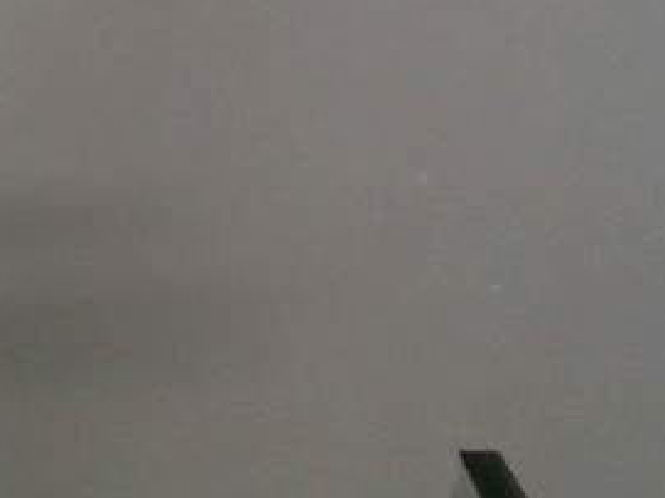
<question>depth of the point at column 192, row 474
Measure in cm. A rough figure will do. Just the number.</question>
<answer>65</answer>
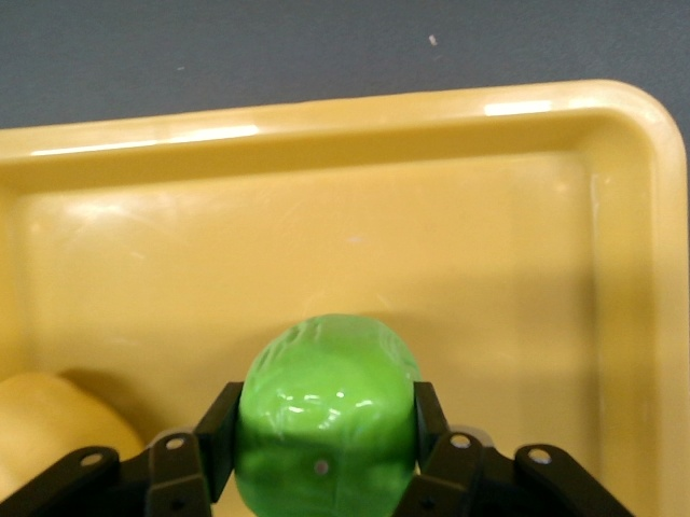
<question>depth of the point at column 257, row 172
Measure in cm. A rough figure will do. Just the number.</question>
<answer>20</answer>
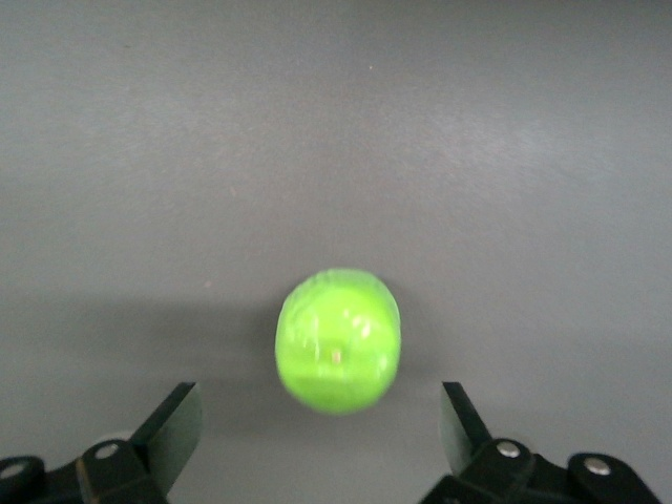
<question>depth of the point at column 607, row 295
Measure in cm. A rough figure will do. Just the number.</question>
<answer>26</answer>
